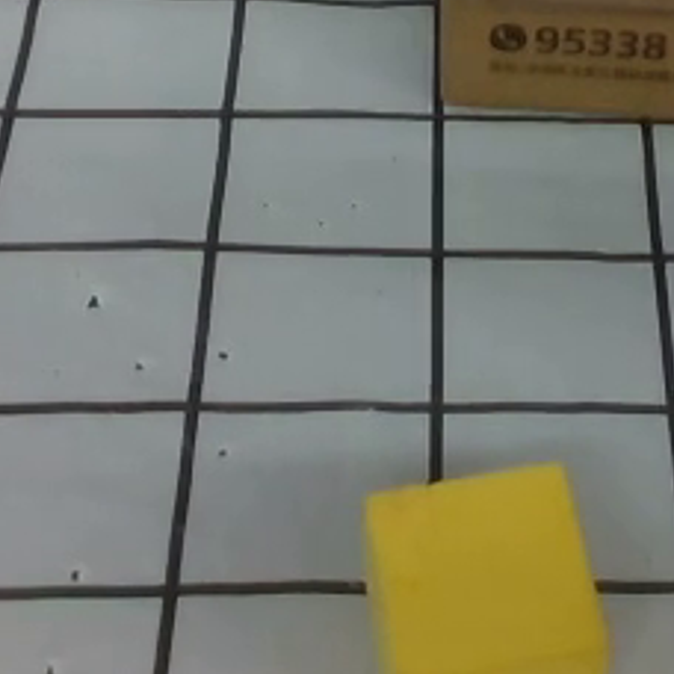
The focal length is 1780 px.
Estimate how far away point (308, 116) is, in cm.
43.5
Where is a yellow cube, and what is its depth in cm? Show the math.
Position in the image: (489, 619)
Edges: (380, 636), (599, 598)
Apparent size = sqrt((599 - 380)**2 + (636 - 598)**2) = 222 px
Real size ~ 3.8 cm
Distance = focal length * real size / apparent size = 1780 * 3.8 / 222 = 30.5 cm
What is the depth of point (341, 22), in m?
0.459
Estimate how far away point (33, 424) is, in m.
0.371
